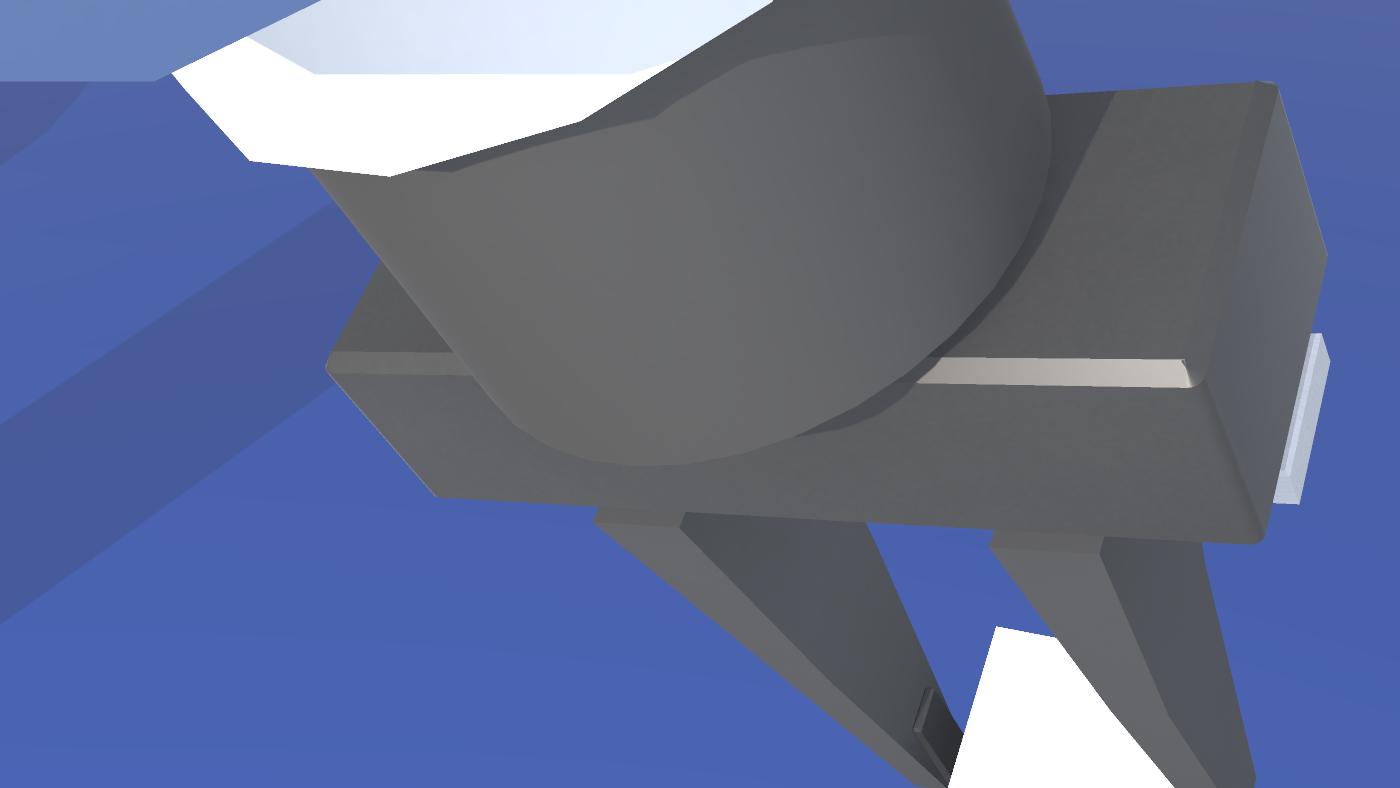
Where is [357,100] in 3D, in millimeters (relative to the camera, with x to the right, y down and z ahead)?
(-27, -23, 158)

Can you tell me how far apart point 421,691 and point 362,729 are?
26 mm

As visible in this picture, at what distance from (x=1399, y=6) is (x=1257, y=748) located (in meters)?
0.646

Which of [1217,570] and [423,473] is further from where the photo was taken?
[1217,570]

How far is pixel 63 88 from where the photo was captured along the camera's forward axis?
3.610ft

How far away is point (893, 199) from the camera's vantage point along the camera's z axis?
0.595 ft

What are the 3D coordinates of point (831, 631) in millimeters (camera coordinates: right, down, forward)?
(19, 34, 282)

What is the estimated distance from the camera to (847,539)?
28.5 centimetres

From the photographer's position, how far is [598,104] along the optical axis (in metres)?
0.157

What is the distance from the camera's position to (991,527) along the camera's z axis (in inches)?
8.51

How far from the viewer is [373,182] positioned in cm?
17.6

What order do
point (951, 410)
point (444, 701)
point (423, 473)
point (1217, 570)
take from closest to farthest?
point (951, 410) → point (423, 473) → point (444, 701) → point (1217, 570)

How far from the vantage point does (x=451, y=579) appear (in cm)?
75.2

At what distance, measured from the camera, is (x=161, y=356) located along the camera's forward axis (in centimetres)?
87.9

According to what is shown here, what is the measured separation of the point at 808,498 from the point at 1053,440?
35mm

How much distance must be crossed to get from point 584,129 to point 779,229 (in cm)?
2.2

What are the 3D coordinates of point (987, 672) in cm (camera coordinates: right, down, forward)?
(4.4, 4.3, 30.7)

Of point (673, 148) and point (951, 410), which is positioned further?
point (951, 410)

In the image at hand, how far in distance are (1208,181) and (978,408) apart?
32 mm

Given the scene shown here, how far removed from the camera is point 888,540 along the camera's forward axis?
76.9cm

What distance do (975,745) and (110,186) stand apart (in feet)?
2.627

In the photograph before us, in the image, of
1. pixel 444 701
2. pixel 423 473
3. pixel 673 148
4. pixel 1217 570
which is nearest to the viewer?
pixel 673 148

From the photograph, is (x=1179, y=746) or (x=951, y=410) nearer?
(x=951, y=410)
